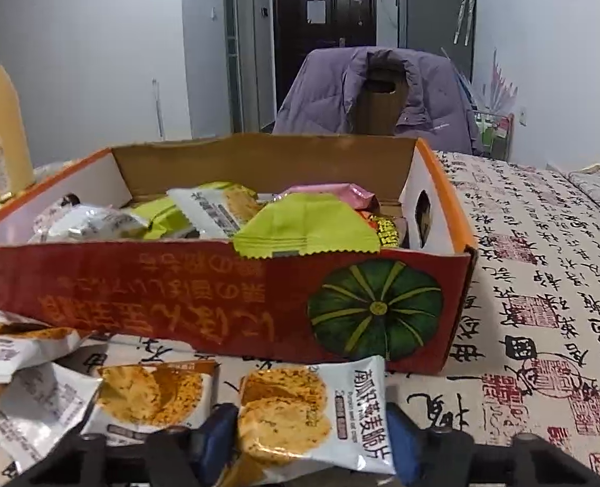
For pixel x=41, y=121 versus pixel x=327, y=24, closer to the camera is pixel x=41, y=121.
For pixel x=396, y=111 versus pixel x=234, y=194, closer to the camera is pixel x=234, y=194.
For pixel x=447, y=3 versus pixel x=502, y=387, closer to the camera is pixel x=502, y=387.
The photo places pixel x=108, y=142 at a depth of 283 centimetres.
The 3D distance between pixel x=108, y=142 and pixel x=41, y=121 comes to 78 centimetres.
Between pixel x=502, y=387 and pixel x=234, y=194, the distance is 19 centimetres.
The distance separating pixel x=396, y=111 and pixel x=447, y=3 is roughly 208 centimetres.
